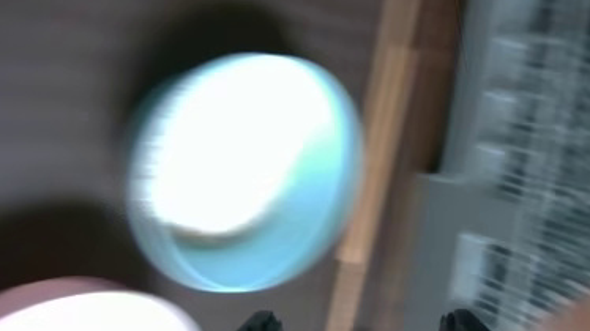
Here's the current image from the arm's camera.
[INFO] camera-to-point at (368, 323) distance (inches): 16.0
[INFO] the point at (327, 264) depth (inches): 14.5
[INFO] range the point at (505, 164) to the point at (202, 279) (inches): 9.2
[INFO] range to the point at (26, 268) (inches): 9.8
